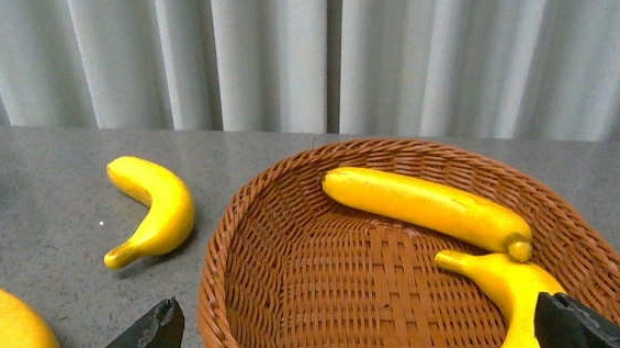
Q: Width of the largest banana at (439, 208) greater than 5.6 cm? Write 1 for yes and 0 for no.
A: 0
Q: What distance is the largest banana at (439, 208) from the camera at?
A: 36.2 cm
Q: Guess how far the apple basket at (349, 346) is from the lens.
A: 27.9 cm
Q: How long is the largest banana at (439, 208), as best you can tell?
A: 17.9 cm
